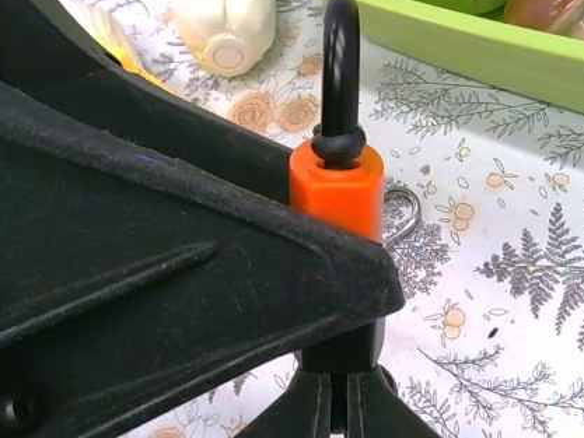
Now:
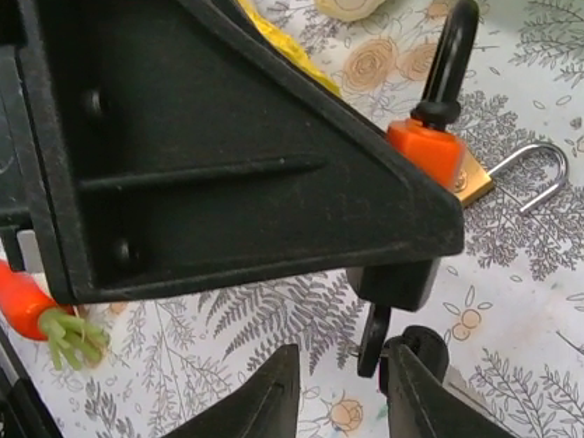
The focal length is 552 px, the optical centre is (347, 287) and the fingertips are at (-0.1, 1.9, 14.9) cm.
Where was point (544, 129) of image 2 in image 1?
[400, 175]
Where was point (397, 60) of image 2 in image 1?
[274, 113]
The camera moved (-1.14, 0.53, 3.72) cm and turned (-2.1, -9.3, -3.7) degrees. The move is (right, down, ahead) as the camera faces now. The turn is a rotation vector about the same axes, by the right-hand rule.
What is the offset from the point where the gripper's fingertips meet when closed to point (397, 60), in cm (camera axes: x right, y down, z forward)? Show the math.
In image 1: (274, 113)
Lens distortion: small
Without the rotation = (274, 113) rotated by (2.1, 9.3, 3.7) degrees = (376, 90)
Parallax in y = 90 - 60 = 30 px
Pixels from centre = 90 - 287 = -197 px
Depth = (focal length * move down - pixels from centre * move ahead) / parallax = (552 * 0.53 - (-197) * 3.72) / 30 = (292.56 - (-732.84)) / 30 = 1025.4 / 30 = 34.2 cm
Right of the camera = (x - centre x) * depth / focal length = (397 - 347) * 34.2 / 552 = 3.1 cm
Down from the camera = (y - centre y) * depth / focal length = (60 - 287) * 34.2 / 552 = -14.1 cm
Offset = (right, down, depth) - fingertips = (3.1, -14.1, 34.2) - (-0.1, 1.9, 14.9) = (3.2, -16.0, 19.3) cm
Between the fingers? no
